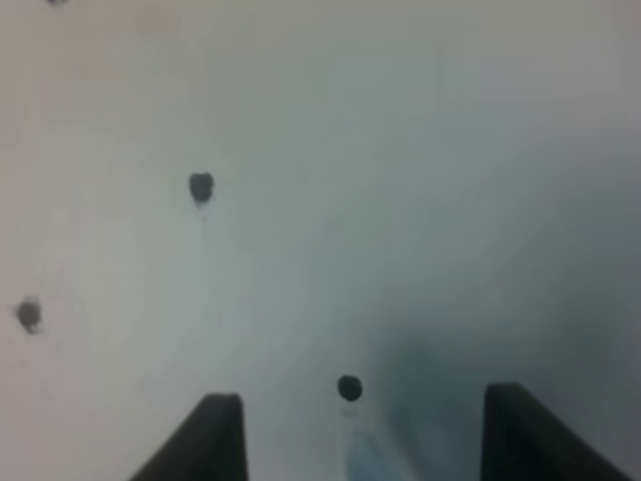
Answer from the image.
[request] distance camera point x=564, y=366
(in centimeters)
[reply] I'd estimate 24.0 centimeters.
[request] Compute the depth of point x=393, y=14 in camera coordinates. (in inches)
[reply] Roughly 9.3 inches.
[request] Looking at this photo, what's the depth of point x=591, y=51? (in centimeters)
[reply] Approximately 23.7 centimeters.
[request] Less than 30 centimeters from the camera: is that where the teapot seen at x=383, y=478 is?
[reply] Yes.
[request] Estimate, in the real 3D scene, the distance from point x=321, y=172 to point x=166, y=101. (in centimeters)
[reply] My estimate is 5.6 centimeters.
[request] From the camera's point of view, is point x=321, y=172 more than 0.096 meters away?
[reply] Yes.
